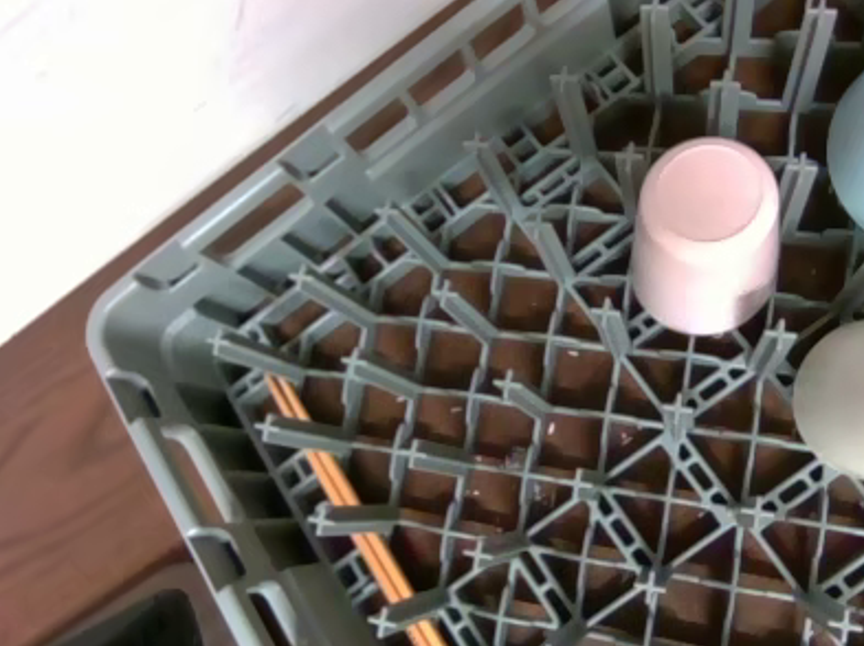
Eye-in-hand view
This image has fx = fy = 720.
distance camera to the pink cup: 29.6 cm
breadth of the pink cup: 6.1 cm
